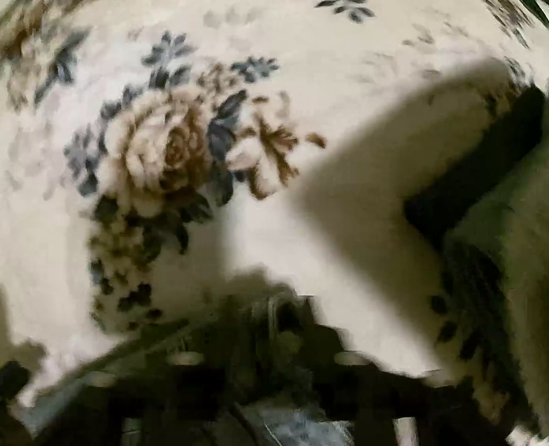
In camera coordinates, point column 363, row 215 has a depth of 0.14 m.
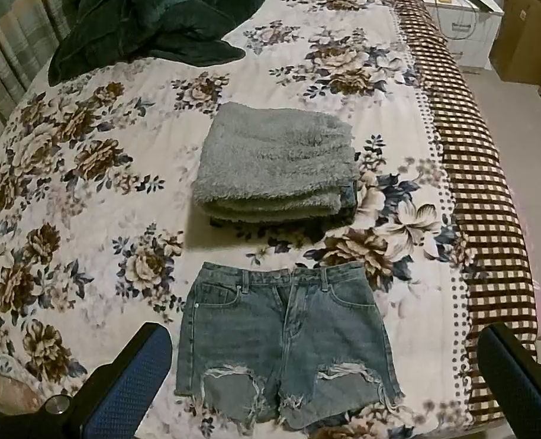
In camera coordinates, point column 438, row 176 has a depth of 0.81 m.
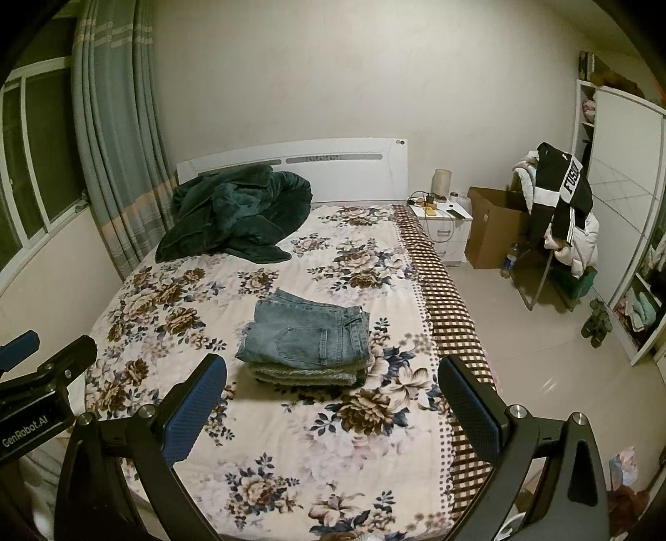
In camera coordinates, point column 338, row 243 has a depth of 1.33 m.
